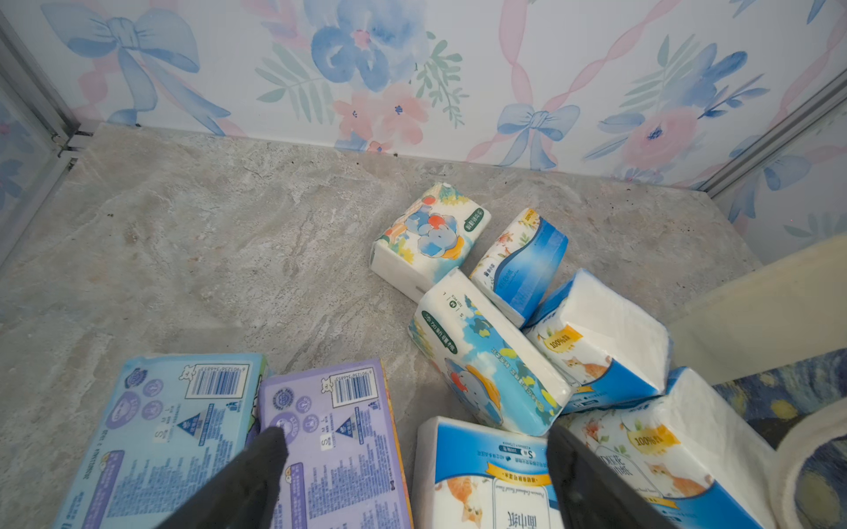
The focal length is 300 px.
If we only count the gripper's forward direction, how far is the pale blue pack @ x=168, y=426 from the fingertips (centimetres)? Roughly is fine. 7 centimetres
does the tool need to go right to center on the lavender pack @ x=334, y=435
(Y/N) N
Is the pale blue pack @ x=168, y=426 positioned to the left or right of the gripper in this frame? Left
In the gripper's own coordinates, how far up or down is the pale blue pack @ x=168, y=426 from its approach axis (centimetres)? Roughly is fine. 9 centimetres down
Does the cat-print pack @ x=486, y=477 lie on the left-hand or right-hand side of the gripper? Right
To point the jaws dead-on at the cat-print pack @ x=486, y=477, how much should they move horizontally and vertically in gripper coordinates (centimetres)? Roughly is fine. 5 centimetres to the right; 14 centimetres down
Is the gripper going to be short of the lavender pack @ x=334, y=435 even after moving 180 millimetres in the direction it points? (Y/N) N
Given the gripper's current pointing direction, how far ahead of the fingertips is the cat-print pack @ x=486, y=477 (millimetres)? 68 millimetres
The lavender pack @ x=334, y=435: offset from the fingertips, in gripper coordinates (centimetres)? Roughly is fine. 6 centimetres to the left; 12 centimetres down; 8 centimetres forward
